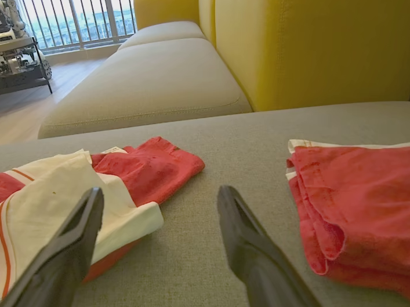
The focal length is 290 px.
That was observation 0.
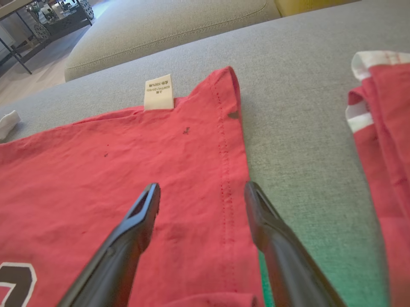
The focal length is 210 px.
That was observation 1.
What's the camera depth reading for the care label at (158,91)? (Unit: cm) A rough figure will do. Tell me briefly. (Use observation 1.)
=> 19 cm.
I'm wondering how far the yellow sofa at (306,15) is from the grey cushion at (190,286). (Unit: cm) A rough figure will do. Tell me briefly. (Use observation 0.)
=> It comes to 55 cm.
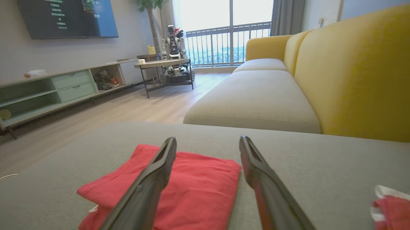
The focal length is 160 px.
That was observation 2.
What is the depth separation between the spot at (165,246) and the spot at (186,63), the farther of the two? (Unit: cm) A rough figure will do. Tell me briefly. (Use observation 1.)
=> Around 14 cm deeper.
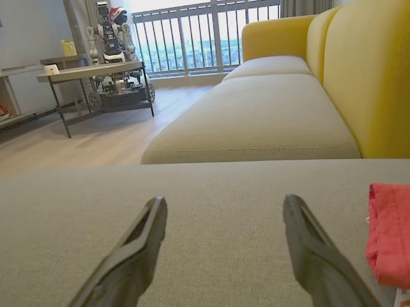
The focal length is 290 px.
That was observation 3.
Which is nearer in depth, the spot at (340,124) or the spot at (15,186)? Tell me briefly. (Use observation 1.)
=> The spot at (340,124) is in front.
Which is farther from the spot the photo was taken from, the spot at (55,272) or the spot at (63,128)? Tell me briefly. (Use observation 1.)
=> The spot at (63,128) is more distant.
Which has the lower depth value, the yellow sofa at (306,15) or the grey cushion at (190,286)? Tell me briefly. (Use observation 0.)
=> I'd say the grey cushion.
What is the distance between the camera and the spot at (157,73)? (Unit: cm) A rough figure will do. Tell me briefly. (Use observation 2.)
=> That's 296 cm.
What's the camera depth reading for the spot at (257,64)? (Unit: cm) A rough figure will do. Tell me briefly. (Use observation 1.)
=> Close to 21 cm.
